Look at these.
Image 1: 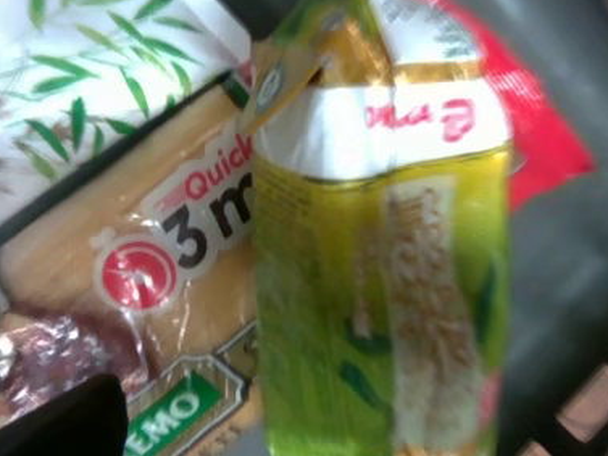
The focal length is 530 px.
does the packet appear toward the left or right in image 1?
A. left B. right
A. left
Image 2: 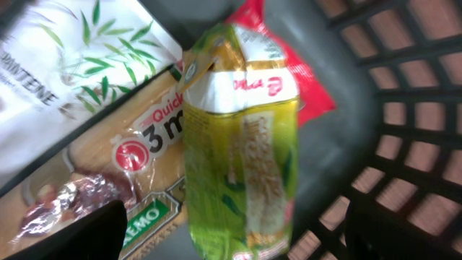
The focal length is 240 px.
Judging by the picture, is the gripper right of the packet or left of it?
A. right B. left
A. right
